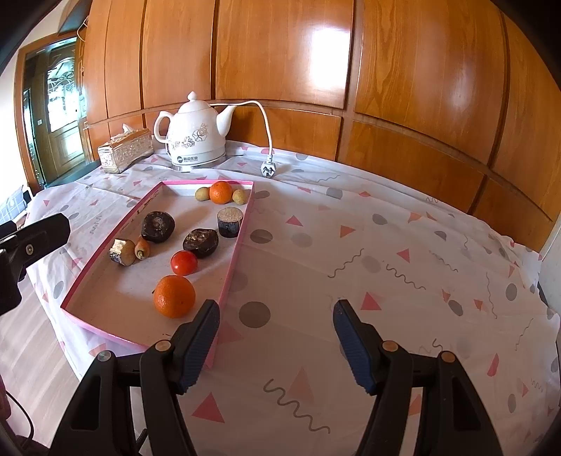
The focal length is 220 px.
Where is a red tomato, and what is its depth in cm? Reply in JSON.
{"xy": [183, 263], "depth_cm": 22.0}
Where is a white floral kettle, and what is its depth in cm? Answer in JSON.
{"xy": [196, 140], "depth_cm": 43.2}
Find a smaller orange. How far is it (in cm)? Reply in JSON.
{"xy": [221, 192], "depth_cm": 33.2}
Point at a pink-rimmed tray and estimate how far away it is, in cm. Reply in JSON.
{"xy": [217, 257], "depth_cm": 25.7}
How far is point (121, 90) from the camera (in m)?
0.578
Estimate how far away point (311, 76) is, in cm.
38.1
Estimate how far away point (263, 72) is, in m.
0.413
